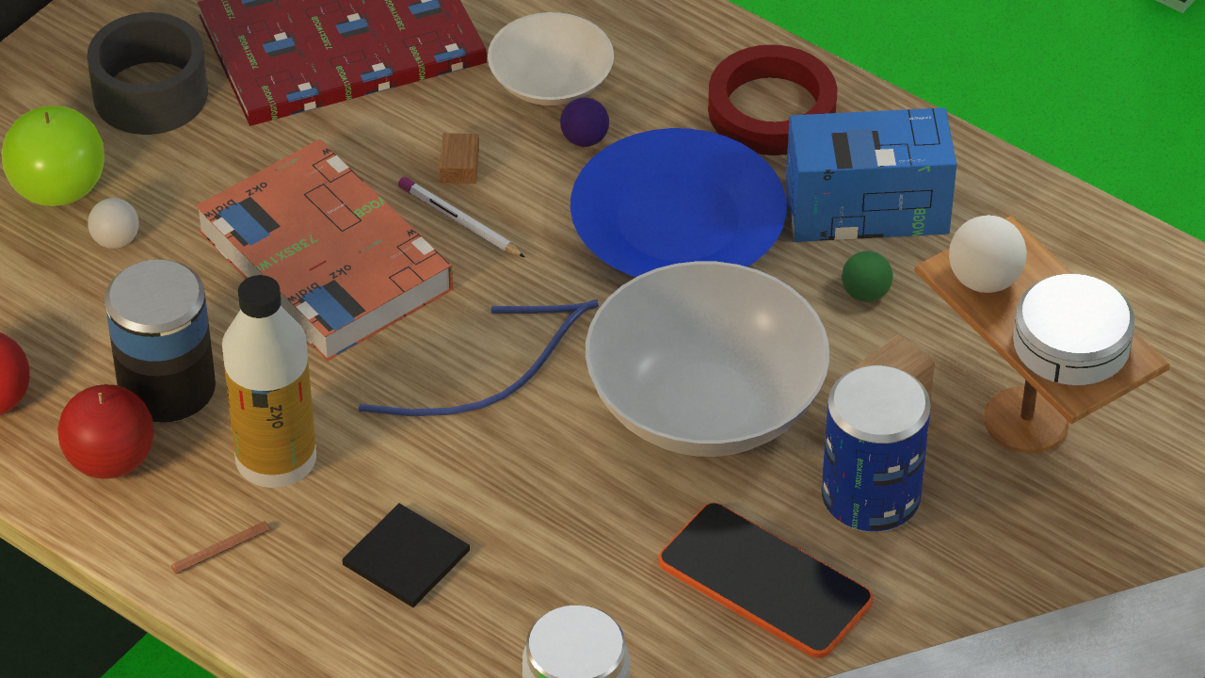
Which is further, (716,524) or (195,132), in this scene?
(195,132)

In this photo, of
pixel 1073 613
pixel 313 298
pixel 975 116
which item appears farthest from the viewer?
pixel 975 116

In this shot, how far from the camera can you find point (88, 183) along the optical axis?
285.5 cm

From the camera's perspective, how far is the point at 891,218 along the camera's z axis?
9.341ft

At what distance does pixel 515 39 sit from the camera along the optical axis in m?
2.988

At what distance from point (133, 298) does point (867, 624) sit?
59.2 cm

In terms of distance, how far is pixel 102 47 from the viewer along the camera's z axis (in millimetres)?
2945

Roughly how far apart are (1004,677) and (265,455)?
565mm

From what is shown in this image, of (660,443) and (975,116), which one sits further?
(975,116)

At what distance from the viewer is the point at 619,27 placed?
3.025 m

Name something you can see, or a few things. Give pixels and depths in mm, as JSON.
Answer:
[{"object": "box", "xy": [870, 174], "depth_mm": 2808}, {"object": "book", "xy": [326, 248], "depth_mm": 2815}]

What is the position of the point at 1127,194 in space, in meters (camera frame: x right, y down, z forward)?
(0.603, -0.166, 4.142)

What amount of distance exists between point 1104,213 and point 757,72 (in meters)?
0.313

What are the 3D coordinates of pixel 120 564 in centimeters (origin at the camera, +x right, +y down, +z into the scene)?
(-35.3, 16.5, 264.1)

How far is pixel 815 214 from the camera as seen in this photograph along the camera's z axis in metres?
2.837

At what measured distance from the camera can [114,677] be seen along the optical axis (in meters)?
3.680

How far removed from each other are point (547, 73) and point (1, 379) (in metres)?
0.554

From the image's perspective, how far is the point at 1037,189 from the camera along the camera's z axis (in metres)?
2.899
